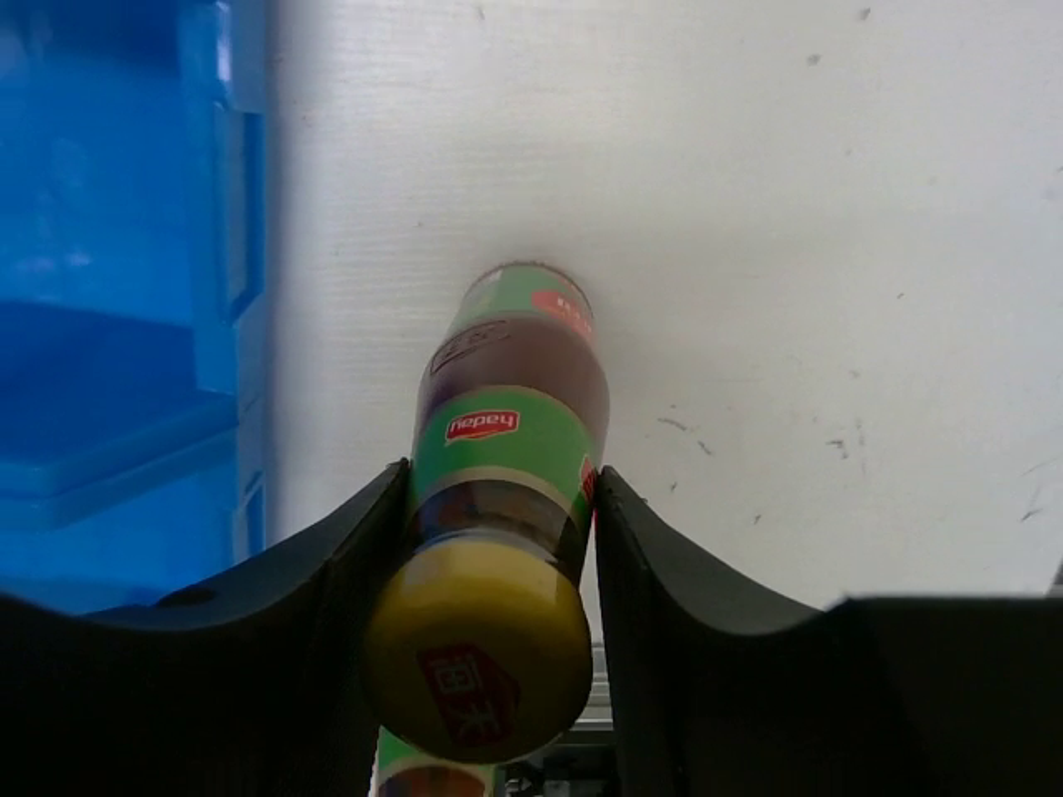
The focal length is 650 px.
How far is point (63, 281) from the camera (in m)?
0.271
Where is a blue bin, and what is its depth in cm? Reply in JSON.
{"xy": [135, 98], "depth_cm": 24.3}
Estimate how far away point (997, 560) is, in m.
0.362
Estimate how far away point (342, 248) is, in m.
0.273
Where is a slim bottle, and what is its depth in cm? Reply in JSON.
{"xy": [477, 638], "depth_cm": 9.4}
